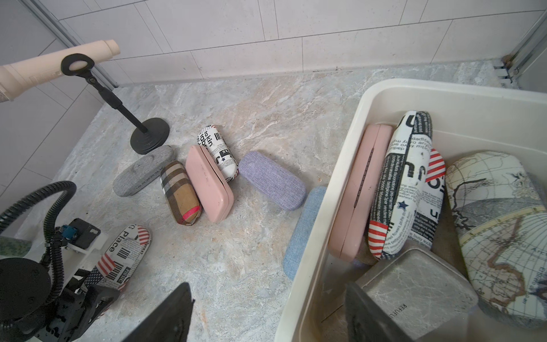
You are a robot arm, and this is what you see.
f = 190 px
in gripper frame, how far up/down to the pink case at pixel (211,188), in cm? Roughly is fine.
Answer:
It's 9 cm down in the gripper's frame.
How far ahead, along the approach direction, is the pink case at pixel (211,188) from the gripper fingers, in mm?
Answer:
It's 263 mm.
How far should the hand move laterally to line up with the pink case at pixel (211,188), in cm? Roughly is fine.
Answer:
About 11 cm left.
